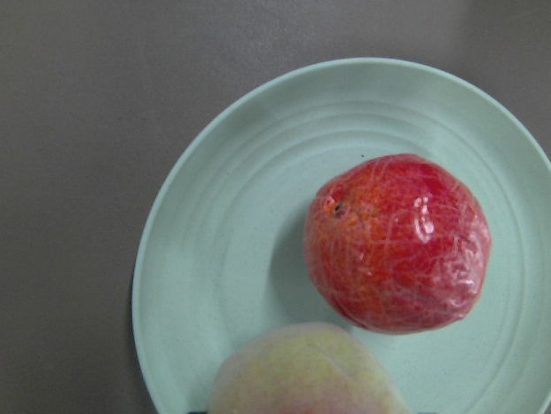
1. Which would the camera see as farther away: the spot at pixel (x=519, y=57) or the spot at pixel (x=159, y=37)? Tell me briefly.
The spot at pixel (x=519, y=57).
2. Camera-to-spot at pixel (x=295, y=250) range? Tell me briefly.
I'd say 21.5 centimeters.
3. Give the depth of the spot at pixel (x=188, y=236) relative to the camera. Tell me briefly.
It's roughly 19.4 centimeters from the lens.
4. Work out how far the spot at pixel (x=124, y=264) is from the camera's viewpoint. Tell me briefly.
About 20.4 centimeters.
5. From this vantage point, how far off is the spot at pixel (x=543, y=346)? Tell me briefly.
The spot at pixel (x=543, y=346) sits about 22.4 centimeters away.
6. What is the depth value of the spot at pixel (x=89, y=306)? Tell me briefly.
Roughly 20.2 centimeters from the viewpoint.
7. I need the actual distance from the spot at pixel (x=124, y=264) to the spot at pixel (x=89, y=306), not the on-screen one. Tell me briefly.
2.6 centimeters or so.
